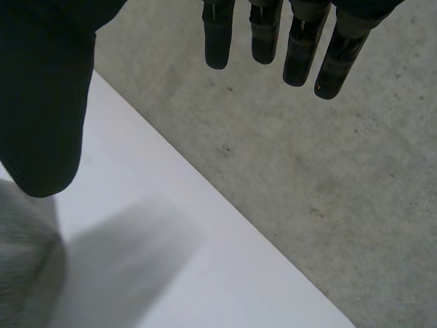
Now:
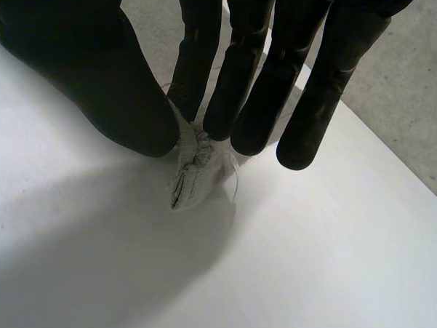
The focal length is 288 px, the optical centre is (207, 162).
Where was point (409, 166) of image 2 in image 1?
[290, 259]
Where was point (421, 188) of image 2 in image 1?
[303, 285]
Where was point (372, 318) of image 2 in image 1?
out of view
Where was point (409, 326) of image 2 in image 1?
out of view
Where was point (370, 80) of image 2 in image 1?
[247, 176]
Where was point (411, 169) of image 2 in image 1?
[292, 262]
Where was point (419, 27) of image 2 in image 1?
[282, 132]
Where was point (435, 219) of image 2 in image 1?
[318, 326]
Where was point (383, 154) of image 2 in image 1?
[266, 255]
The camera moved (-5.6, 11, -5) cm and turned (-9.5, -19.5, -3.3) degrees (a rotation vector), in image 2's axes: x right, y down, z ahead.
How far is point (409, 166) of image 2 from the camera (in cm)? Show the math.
Same point in image 1: (290, 259)
Lens distortion: small
Corrected for the turn = (290, 259) rotated by (9.5, 19.5, 3.3) degrees = (400, 228)
Disparity in y = 228 - 166 = 62 px
Pixels from centre = 228 - 162 = 66 px
Depth = (focal length * move down - pixels from centre * move ahead) / disparity = (288 * 11 - 66 * (-5)) / 62 = (3168 - (-330)) / 62 = 3498 / 62 = 56.4 cm
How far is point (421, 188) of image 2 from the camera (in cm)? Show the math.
Same point in image 1: (303, 285)
Lens distortion: small
Corrected for the turn = (303, 285) rotated by (9.5, 19.5, 3.3) degrees = (413, 258)
Disparity in y = 258 - 188 = 70 px
Pixels from centre = 258 - 162 = 96 px
Depth = (focal length * move down - pixels from centre * move ahead) / disparity = (288 * 11 - 96 * (-5)) / 70 = (3168 - (-480)) / 70 = 3648 / 70 = 52.1 cm
